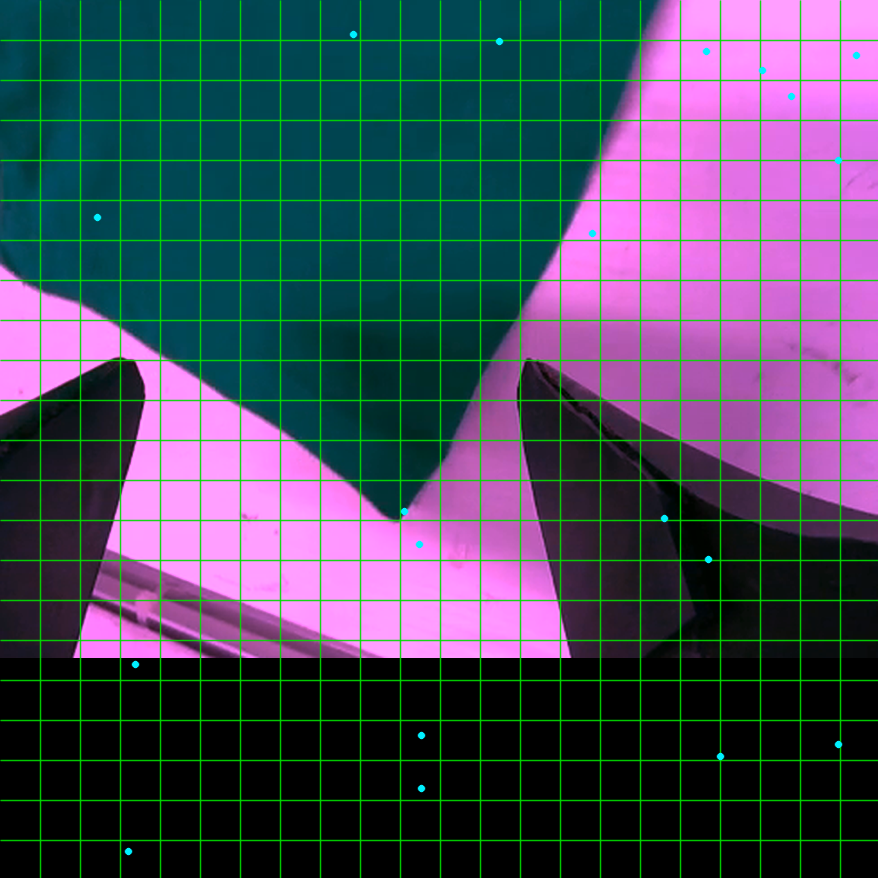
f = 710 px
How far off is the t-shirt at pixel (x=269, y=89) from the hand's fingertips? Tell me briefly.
Around 82mm, I'd say.

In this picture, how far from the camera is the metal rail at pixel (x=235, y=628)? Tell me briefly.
It's roughly 277mm from the lens.

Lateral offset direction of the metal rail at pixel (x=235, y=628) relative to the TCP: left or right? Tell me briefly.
It's left for the metal rail at pixel (x=235, y=628).

